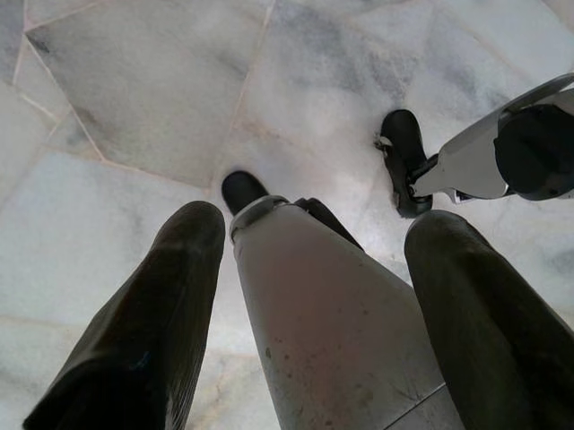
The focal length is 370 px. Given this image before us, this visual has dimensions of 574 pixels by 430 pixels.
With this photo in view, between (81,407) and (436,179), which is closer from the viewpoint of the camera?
(81,407)

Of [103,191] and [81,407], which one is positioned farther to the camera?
[103,191]

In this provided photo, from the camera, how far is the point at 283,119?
0.617 metres

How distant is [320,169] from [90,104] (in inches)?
15.16

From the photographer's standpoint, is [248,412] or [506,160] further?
[248,412]

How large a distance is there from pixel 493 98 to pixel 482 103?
2.5 cm

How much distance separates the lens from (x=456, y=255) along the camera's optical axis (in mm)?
79

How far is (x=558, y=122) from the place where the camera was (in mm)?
303

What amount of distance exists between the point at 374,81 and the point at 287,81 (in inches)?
6.01

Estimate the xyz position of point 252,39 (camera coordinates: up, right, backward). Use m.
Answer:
(0.279, -0.060, -0.588)

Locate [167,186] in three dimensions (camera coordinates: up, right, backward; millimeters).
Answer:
(42, -203, -604)

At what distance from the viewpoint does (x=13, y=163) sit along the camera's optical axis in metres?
0.562

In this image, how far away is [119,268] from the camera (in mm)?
615

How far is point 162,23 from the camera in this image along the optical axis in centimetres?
56.3

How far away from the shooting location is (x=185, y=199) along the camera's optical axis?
0.613 metres

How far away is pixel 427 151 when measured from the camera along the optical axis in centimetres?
66.7

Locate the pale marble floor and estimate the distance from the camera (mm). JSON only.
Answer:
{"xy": [135, 90], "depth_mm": 572}

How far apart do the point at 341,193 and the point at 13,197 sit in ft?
1.756
